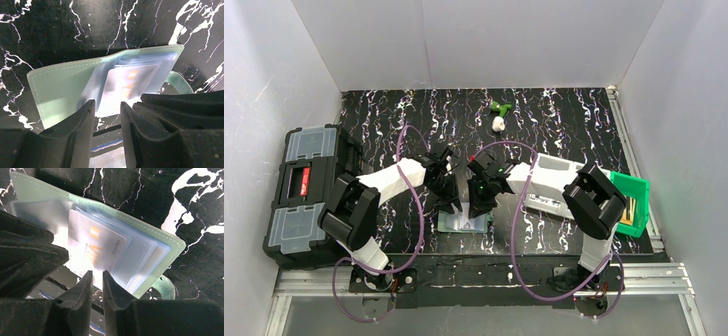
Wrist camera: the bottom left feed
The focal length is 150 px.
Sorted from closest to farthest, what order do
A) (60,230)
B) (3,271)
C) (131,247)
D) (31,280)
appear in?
(3,271), (31,280), (131,247), (60,230)

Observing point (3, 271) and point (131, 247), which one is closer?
point (3, 271)

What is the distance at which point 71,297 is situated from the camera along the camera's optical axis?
7.9 centimetres

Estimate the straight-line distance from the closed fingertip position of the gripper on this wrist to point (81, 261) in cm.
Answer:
2.7

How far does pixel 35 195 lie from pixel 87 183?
62 mm

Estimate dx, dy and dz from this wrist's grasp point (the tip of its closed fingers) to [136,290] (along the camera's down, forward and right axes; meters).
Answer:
(0.020, 0.015, 0.041)

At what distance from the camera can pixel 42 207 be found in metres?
0.145

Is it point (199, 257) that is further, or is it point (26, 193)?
point (26, 193)

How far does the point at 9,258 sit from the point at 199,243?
0.422 feet

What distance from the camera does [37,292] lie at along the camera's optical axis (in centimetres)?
33.2

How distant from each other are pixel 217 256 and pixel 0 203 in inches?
9.47

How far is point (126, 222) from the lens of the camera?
0.410ft

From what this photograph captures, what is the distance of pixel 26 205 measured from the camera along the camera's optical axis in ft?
0.494

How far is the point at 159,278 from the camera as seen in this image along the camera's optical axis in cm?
14.9

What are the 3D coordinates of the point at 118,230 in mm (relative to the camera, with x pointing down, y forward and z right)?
(-18, 124, 5)

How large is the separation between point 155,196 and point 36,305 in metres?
0.101

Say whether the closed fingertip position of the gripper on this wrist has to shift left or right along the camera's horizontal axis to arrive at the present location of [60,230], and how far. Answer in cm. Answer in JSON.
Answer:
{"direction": "left", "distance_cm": 3.9}

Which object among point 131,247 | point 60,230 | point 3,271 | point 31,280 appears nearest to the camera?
point 3,271

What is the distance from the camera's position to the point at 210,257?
118 mm

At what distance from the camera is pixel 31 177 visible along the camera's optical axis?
5.37 inches

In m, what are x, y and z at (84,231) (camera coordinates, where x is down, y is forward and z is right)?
(-0.018, 0.136, -0.025)

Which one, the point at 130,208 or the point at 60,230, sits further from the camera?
the point at 60,230

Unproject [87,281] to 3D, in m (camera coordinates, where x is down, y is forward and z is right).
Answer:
(0.021, 0.108, -0.018)

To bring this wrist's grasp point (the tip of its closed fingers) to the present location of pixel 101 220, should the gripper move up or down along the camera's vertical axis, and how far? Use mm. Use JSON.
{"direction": "up", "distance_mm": 46}

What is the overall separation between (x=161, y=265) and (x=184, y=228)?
37 mm
